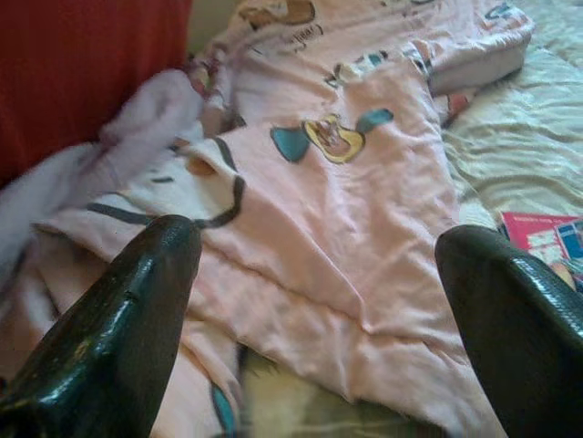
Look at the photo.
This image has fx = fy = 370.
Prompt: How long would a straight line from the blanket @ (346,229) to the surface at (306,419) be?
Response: approx 15.1 cm

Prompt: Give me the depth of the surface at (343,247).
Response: Looks like 30.7 cm.

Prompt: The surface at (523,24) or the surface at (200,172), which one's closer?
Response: The surface at (200,172) is closest.

